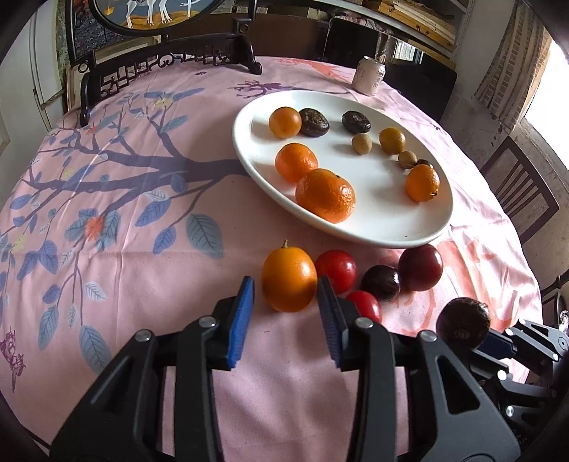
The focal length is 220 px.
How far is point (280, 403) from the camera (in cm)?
10.1
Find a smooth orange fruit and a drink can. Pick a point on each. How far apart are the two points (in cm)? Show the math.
Smooth orange fruit: at (323, 193), depth ~ 14.5 cm
Drink can: at (370, 71), depth ~ 36.8 cm
Difference across the image ~ 36.0 cm
Depth difference = 36.8 - 14.5 = 22.3 cm
Distance = sqrt(difference across the image**2 + depth difference**2) = sqrt(36.0**2 + 22.3**2) = 42.3 cm
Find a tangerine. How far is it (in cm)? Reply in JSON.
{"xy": [421, 183], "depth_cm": 19.1}
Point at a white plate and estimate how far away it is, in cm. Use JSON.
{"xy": [386, 219], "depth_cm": 19.1}
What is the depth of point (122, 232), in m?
0.15
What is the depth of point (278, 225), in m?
0.17
